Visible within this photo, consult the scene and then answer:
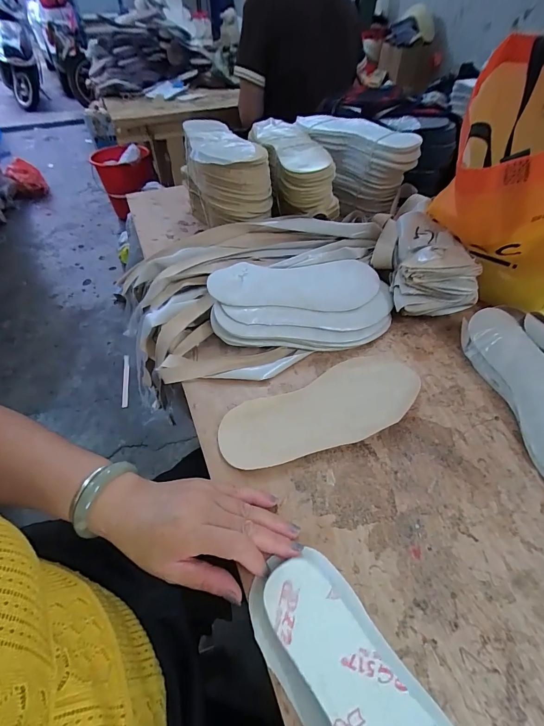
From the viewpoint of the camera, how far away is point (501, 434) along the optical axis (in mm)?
368

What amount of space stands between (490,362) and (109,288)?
1.756 metres

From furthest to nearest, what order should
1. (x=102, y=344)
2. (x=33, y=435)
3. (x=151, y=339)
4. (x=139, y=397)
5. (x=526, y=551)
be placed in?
(x=102, y=344)
(x=139, y=397)
(x=151, y=339)
(x=33, y=435)
(x=526, y=551)

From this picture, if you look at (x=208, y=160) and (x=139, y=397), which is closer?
(x=208, y=160)

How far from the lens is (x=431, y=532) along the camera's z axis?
0.998ft

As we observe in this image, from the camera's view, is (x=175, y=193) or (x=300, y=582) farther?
(x=175, y=193)

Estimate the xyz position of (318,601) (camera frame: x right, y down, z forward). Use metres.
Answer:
(0.035, 0.179, 0.256)

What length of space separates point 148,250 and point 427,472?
582 millimetres

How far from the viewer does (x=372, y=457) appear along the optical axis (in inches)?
13.83

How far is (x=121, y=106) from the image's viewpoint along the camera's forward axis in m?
1.437

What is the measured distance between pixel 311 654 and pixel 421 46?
229.5 centimetres

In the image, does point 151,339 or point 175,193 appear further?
point 175,193

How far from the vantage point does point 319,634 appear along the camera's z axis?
0.242 m

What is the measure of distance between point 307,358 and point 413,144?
43.7 cm

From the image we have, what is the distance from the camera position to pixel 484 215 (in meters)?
0.380

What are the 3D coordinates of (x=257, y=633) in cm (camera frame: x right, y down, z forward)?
(-1.1, 20.4, 25.7)

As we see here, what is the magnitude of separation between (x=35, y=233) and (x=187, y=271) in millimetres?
2239

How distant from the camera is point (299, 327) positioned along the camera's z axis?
0.434 meters

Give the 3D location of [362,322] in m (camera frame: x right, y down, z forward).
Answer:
(0.119, -0.054, 0.452)

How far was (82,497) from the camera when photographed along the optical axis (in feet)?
0.995

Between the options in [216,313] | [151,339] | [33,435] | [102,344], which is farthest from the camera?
[102,344]

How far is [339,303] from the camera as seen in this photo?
17.90 inches

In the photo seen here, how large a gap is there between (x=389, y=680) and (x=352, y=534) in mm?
98
